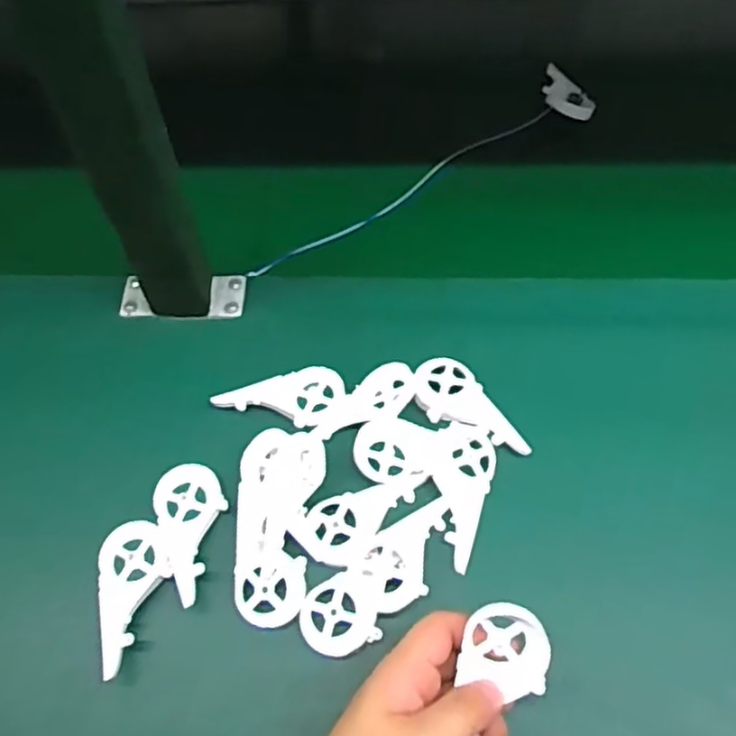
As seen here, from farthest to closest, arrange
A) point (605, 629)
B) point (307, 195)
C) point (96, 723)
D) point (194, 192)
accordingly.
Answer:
point (307, 195) → point (194, 192) → point (605, 629) → point (96, 723)

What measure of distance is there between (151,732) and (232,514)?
5.34 inches

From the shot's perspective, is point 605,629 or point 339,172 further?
point 339,172

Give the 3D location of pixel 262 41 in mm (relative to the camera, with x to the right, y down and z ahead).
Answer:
(-192, -589, 1192)

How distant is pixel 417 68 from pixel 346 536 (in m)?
1.123

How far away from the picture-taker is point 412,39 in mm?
1278

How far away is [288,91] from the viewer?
1275mm

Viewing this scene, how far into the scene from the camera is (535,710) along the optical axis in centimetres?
40.4

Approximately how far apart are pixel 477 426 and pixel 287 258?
0.732ft

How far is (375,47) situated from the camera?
126.9 centimetres

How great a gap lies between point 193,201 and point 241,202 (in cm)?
5.1

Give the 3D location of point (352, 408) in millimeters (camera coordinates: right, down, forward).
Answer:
(-12, 29, 481)

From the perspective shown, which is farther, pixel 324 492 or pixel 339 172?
pixel 339 172

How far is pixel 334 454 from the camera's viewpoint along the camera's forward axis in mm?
459

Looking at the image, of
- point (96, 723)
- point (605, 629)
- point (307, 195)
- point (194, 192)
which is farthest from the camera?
point (307, 195)

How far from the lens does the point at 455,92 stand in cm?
134.7

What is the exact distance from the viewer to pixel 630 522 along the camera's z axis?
470mm

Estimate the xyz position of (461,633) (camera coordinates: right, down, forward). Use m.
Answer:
(0.050, 0.145, 0.366)

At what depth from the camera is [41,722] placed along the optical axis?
389 millimetres

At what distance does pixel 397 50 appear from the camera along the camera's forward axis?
1.283 meters

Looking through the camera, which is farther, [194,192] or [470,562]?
[194,192]

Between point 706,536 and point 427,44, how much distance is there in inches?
43.82

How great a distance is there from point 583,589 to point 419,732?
0.172 m
